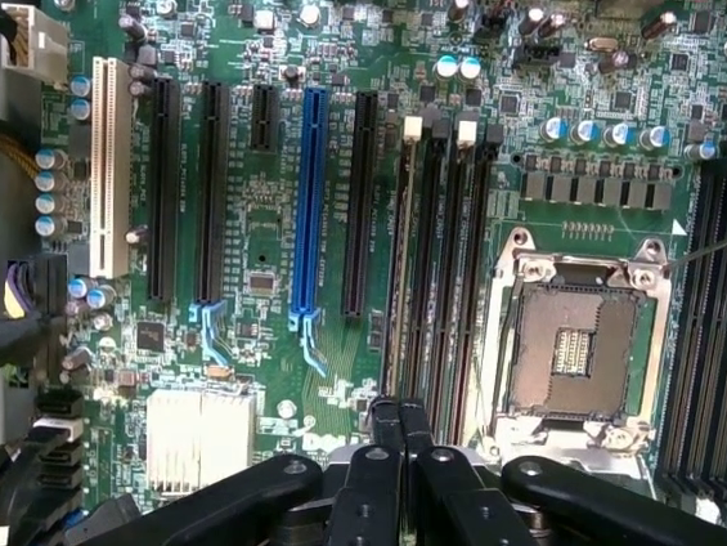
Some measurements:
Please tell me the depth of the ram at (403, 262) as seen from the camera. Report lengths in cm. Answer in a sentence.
The camera depth at the ram at (403, 262) is 21.1cm.
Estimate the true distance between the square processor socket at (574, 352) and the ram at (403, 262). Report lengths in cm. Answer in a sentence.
distance from the square processor socket at (574, 352) to the ram at (403, 262) is roughly 8.3cm
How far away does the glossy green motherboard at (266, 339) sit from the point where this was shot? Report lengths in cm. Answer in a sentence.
The estimated depth of the glossy green motherboard at (266, 339) from the camera is 21.8cm.
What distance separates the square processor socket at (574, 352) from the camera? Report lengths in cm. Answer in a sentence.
The square processor socket at (574, 352) appears at a camera distance of 21.7cm.
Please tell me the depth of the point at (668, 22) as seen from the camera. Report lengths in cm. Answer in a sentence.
Looking through the camera, the point at (668, 22) is about 18.9cm away.
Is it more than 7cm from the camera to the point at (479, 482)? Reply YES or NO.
YES.
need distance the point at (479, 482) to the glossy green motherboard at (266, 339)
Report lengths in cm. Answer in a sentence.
The Euclidean distance from the point at (479, 482) to the glossy green motherboard at (266, 339) measures 13.5cm.
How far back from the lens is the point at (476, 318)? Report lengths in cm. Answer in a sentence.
The point at (476, 318) is at a depth of 21.5cm.
